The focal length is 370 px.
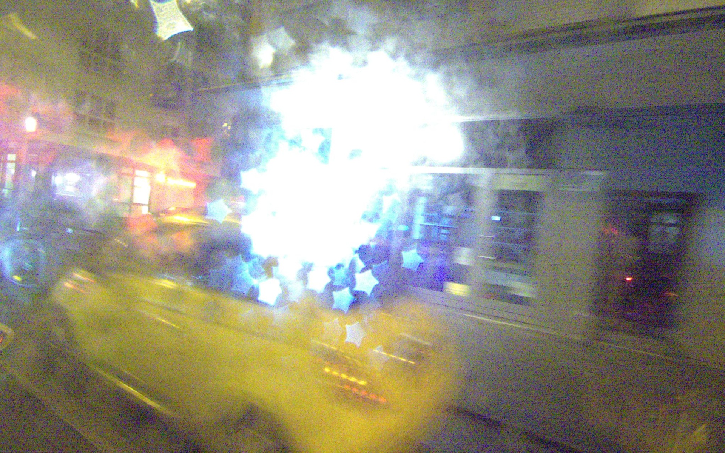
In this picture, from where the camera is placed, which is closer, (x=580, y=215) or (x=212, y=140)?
(x=580, y=215)

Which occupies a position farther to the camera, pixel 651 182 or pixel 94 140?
pixel 94 140

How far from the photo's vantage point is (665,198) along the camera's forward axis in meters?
5.60

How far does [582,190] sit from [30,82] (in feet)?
73.5

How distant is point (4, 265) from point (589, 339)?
329 inches

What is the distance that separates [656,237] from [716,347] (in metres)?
8.57

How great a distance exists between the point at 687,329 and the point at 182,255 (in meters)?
6.63

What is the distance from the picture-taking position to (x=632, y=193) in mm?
5773

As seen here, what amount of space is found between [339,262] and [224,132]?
24.3 m

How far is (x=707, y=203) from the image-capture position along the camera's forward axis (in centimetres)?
501

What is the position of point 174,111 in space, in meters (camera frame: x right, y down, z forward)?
(-2.82, -1.79, 5.55)

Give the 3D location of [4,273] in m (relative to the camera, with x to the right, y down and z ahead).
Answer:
(-5.03, 0.49, 5.22)

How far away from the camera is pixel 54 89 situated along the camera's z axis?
53.4ft

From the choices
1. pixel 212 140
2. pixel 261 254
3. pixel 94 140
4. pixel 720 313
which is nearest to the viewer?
pixel 261 254

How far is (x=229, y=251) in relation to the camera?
2.16 m

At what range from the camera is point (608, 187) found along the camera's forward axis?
5533 millimetres

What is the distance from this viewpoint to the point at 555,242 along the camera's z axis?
5.94m

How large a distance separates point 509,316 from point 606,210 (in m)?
2.14

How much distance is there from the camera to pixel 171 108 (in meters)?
5.54

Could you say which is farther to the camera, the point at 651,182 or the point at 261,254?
the point at 651,182

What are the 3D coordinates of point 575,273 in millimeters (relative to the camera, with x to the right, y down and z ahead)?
(3280, 552, 5774)

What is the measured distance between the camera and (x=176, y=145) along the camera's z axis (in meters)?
5.66

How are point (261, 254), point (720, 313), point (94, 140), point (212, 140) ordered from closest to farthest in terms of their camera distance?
point (261, 254) < point (720, 313) < point (94, 140) < point (212, 140)
